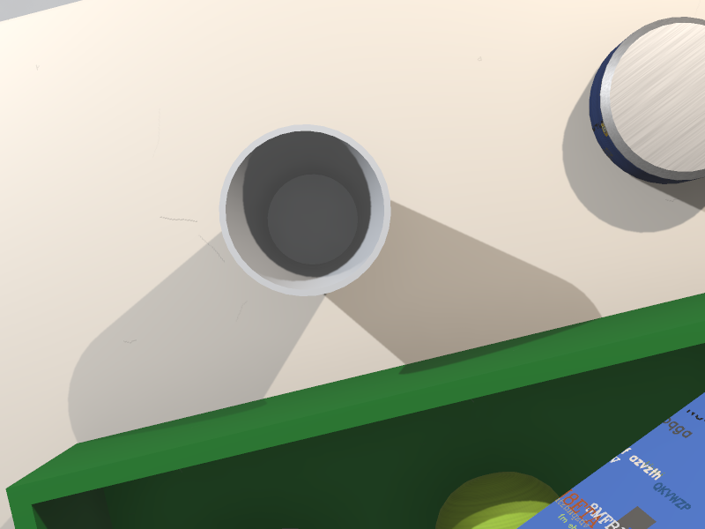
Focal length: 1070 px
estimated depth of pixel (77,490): 46.8 centimetres
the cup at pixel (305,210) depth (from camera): 58.4 centimetres
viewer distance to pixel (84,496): 54.7 centimetres
